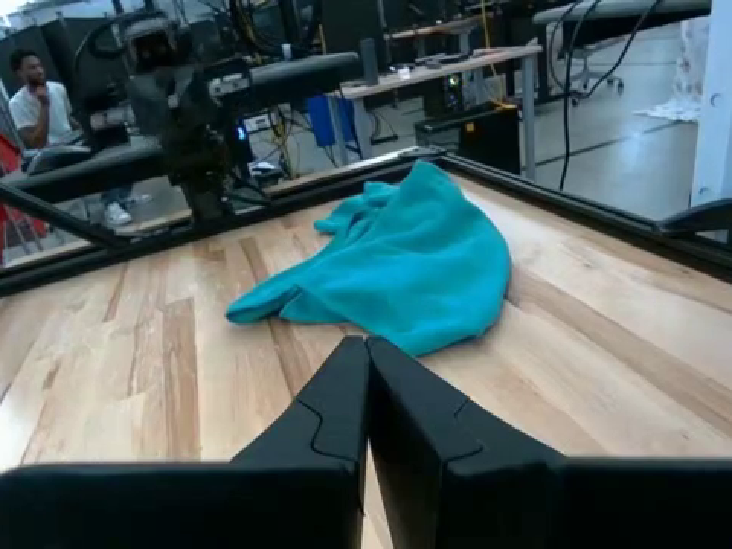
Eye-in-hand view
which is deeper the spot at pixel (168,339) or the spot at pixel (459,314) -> Between the spot at pixel (168,339) and the spot at pixel (459,314), the object deeper in the scene is the spot at pixel (168,339).
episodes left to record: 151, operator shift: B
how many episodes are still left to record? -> 151 episodes
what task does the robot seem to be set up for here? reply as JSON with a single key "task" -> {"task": "manipulating a teal cloth, possibly to fold it"}
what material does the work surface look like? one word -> Wood
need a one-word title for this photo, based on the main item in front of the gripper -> Cloth
